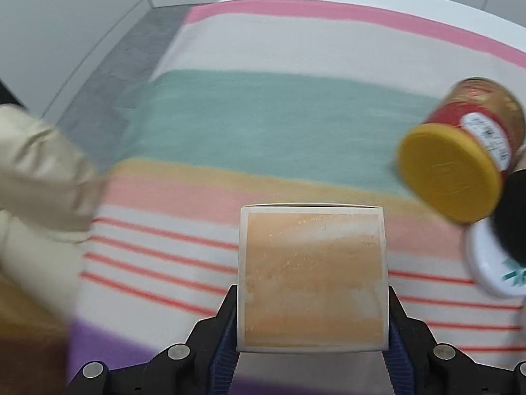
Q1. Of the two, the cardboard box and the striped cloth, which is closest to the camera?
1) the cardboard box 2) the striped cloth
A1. 1

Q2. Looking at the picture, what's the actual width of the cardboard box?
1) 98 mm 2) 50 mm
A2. 2

